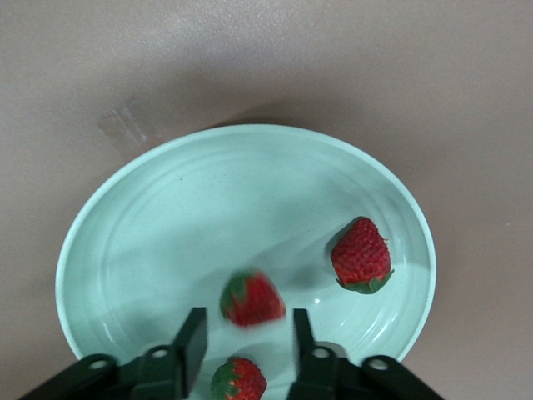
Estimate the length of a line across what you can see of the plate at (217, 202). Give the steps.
Real size ≈ 18.9 cm
Opposite edges: (58, 260), (435, 264)
Apparent size = √((435 − 58)² + (264 − 260)²) = 377 px
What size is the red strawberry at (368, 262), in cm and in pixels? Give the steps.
Real size ≈ 3.3 cm
Opposite edges: (340, 239), (388, 279)
Apparent size = √((388 − 340)² + (279 − 239)²) = 62 px
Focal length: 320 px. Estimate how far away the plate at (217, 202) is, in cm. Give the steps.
Distance from the camera = focal length × real size / apparent size = 320 × 18.9 / 377 = 16.0 cm
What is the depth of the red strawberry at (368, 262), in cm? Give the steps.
Distance from the camera = focal length × real size / apparent size = 320 × 3.3 / 62 = 17.0 cm
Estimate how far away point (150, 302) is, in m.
0.185
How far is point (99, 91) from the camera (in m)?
0.148
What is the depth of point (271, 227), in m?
0.178
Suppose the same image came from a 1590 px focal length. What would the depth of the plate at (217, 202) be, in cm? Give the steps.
Distance from the camera = focal length × real size / apparent size = 1590 × 18.9 / 377 = 79.7 cm
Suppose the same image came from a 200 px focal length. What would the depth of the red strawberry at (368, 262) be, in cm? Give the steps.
Distance from the camera = focal length × real size / apparent size = 200 × 3.3 / 62 = 10.6 cm
